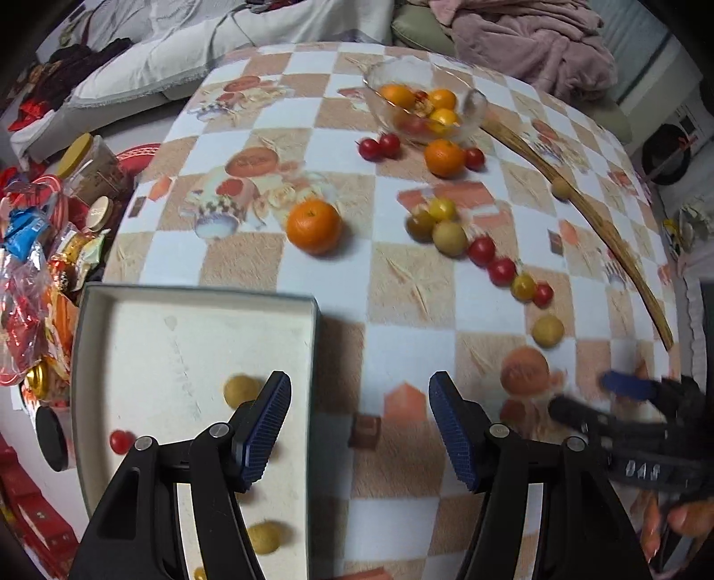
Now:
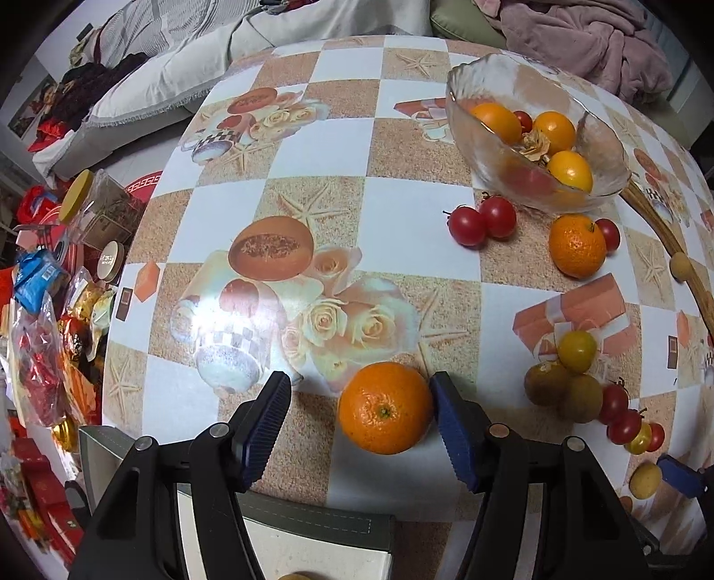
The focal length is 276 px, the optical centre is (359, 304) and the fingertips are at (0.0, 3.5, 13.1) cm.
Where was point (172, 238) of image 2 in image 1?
[183, 162]
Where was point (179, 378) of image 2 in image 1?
[179, 240]
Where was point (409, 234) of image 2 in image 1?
[335, 154]
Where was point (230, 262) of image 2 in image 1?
[226, 170]
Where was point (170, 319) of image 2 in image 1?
[178, 205]
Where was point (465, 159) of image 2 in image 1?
[376, 118]
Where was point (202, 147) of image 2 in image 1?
[205, 111]
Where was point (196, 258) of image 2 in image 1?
[201, 170]
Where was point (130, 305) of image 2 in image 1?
[143, 206]
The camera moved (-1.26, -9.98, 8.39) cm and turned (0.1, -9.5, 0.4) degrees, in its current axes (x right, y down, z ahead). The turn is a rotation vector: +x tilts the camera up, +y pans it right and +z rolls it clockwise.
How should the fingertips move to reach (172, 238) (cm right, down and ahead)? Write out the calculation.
Same point in image 1: (183, 162)
Lens distortion: too large to triangulate
Depth ~ 16.2 cm
Right of the camera ~ -13.5 cm
Down from the camera ~ -4.7 cm
Offset = (right, down, depth) - fingertips = (-13.5, -4.7, 16.2) - (0.0, 3.5, 13.1) = (-13.5, -8.2, 3.1) cm
Between the fingers? no
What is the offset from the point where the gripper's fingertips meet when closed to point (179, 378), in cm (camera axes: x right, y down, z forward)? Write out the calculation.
Same point in image 1: (179, 240)
Lens distortion: too large to triangulate
Depth ~ 13.6 cm
Right of the camera ~ -10.9 cm
Down from the camera ~ 4.5 cm
Offset = (right, down, depth) - fingertips = (-10.9, 4.5, 13.6) - (0.0, 3.5, 13.1) = (-10.9, 1.0, 0.5) cm
Between the fingers? no
